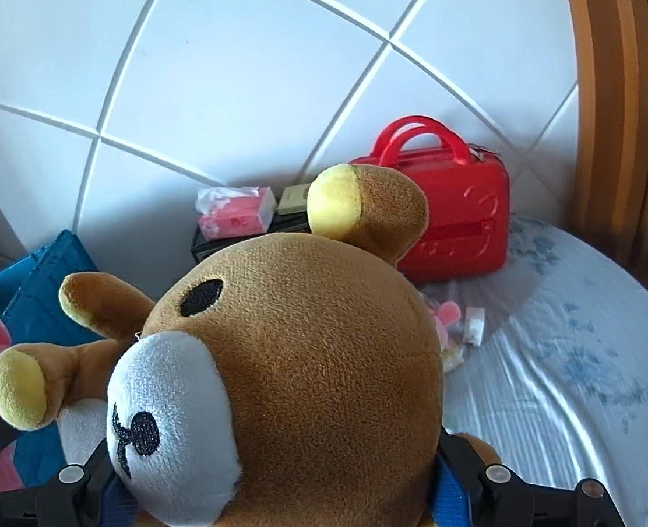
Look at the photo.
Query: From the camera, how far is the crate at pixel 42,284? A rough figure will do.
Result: About 456mm
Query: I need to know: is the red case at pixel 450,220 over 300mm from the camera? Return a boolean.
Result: True
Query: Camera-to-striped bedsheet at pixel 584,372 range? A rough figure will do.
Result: About 441mm
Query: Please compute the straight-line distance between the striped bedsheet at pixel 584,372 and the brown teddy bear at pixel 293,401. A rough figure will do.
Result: About 580mm
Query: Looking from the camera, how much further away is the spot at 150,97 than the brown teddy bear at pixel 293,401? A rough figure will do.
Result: About 508mm
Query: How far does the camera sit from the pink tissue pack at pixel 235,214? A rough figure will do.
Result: About 580mm
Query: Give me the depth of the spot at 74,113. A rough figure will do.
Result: About 553mm
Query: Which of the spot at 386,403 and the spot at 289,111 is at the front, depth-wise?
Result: The spot at 386,403
